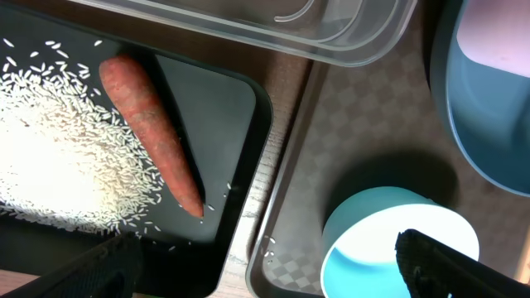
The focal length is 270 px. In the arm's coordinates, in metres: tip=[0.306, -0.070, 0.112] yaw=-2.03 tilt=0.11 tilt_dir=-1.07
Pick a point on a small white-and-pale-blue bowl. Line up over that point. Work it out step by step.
Small white-and-pale-blue bowl: at (387, 210)
Spot straight below the gripper: (256, 144)
Offset right in the picture ≈ 0.087 m
Offset up in the picture ≈ -0.037 m
Picture right, in the arm's axes = (cos(yaw), sin(yaw)) = (cos(-2.03), sin(-2.03)) = (-0.443, -0.896)
Picture up, in the arm's axes = (-sin(yaw), cos(yaw)) = (0.896, -0.443)
Move = offset right * picture right + offset up * picture up = 0.087 * (-0.443, -0.896) + (-0.037) * (0.896, -0.443) = (-0.072, -0.062) m
New position = tip + move = (0.306, -0.070) + (-0.072, -0.062) = (0.234, -0.132) m
Length of the move = sqrt((-0.072)^2 + (-0.062)^2) = 0.095 m
Lined up to begin with (within 0.02 m)? 0.095 >= 0.02, so no
